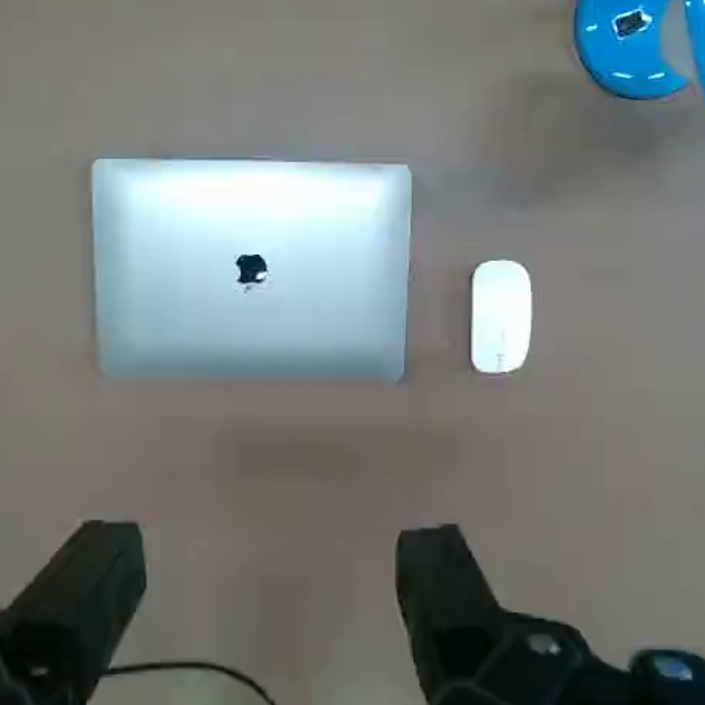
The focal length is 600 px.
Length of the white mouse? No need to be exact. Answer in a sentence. I make the white mouse about 114 mm.
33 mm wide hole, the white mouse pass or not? no
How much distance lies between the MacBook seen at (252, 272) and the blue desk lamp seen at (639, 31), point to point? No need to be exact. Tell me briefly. roughly 422 mm
